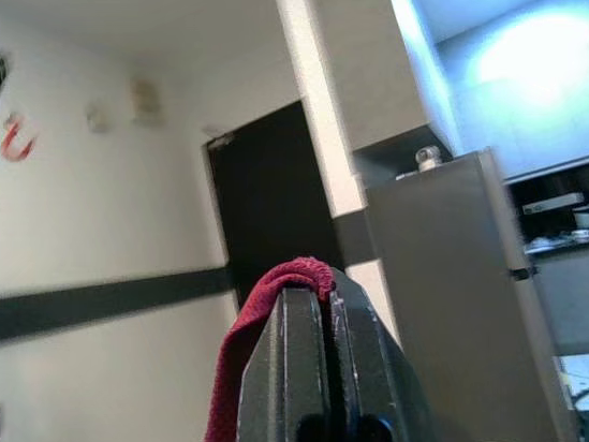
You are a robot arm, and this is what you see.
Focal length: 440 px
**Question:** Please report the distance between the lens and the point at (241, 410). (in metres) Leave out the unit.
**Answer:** 0.070

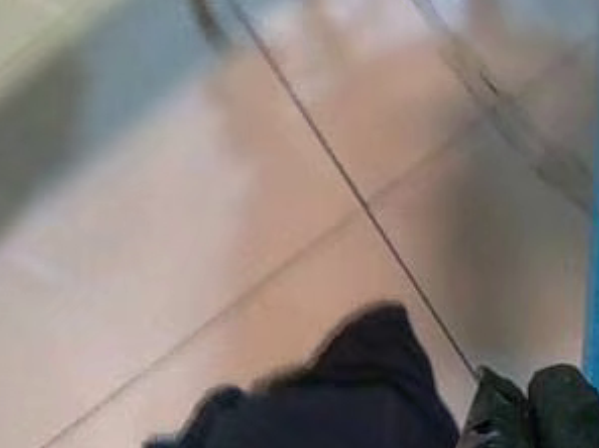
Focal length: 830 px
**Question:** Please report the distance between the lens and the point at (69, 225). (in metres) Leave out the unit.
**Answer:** 1.071

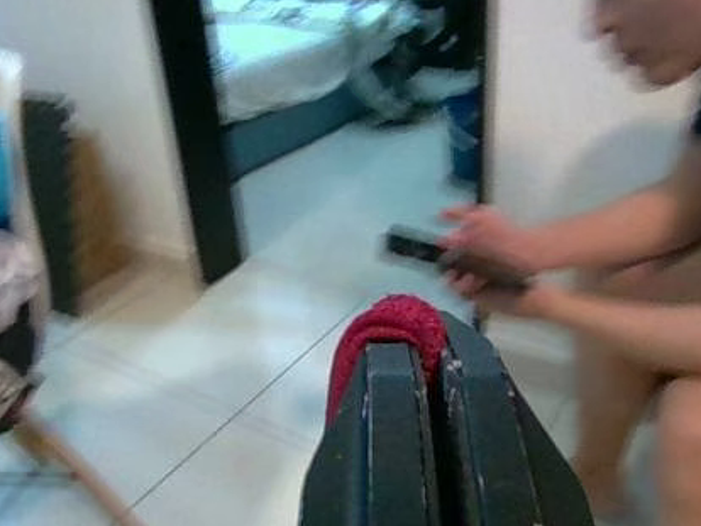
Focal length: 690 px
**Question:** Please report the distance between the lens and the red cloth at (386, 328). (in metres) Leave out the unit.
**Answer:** 0.096

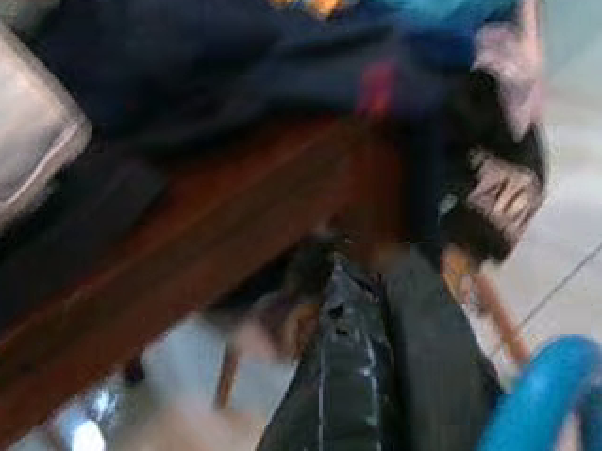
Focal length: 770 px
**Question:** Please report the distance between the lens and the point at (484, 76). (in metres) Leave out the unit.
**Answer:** 0.679

